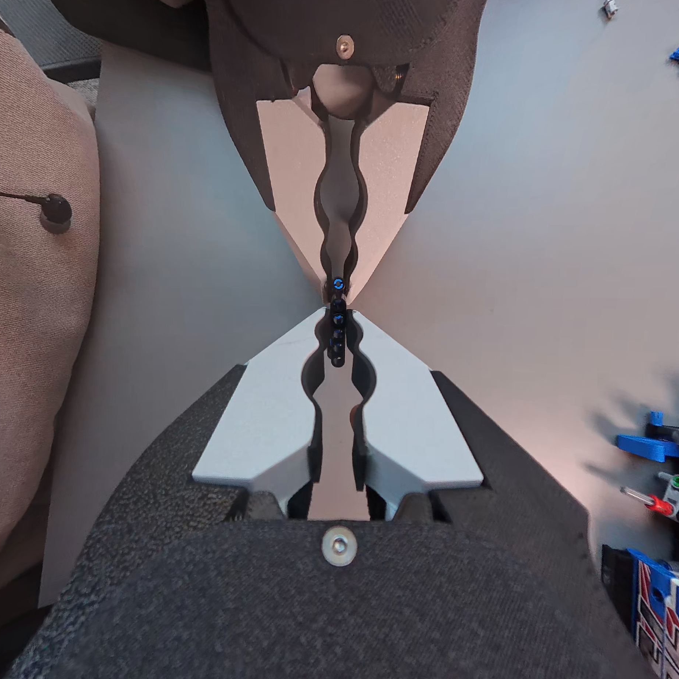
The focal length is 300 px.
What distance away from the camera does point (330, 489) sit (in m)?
0.18

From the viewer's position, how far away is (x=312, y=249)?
14.8cm

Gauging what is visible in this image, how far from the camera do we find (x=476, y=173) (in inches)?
7.55

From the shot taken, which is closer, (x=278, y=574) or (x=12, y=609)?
(x=278, y=574)

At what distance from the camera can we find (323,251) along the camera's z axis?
0.16 m

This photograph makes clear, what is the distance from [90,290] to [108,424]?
0.282ft

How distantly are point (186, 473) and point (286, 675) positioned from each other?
40mm

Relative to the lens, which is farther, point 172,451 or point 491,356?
point 491,356

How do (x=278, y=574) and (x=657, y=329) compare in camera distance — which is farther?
(x=657, y=329)

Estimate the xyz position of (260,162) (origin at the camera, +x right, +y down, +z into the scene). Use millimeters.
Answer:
(-32, -73, 121)

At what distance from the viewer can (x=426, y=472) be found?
0.07 meters

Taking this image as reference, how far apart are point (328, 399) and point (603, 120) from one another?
0.829 ft

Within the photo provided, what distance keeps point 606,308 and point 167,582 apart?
241mm

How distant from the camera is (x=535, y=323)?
18.3 cm

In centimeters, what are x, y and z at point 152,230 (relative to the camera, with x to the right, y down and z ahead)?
(-12.6, -7.4, 20.1)

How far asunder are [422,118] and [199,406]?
0.13m

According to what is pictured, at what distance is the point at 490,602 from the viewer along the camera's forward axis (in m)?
0.04

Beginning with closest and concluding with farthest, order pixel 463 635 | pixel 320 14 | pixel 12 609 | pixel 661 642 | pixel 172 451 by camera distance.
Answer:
pixel 463 635 → pixel 172 451 → pixel 320 14 → pixel 661 642 → pixel 12 609

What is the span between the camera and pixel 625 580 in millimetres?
164

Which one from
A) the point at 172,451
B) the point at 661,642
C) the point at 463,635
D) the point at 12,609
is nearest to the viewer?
the point at 463,635

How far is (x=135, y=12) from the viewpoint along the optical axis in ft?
0.64

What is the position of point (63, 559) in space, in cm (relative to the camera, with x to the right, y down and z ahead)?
(-17.3, 13.8, 18.8)

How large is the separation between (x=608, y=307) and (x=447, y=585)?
0.21 meters
